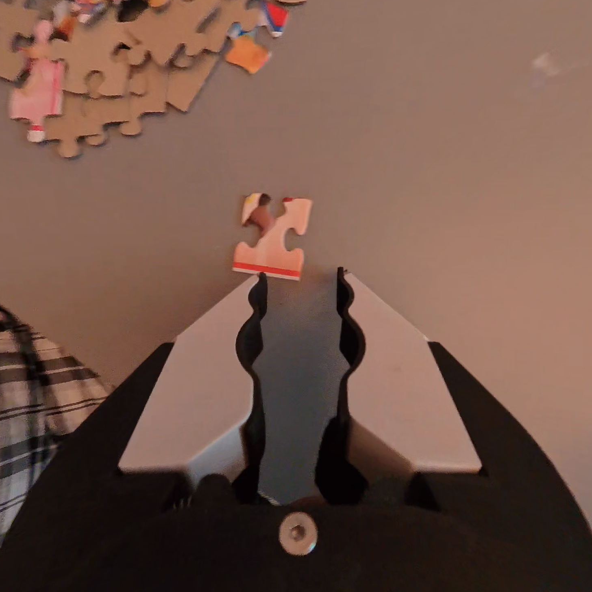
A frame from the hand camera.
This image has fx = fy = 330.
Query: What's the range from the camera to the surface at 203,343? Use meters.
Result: Maybe 0.092 m.
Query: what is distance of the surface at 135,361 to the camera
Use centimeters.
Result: About 17.1 cm.
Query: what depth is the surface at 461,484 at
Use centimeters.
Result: Around 5.8 cm.
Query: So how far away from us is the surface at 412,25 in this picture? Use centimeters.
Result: 15.6 cm from the camera.
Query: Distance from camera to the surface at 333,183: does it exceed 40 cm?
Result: nope
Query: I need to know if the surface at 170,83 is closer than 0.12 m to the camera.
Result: nope
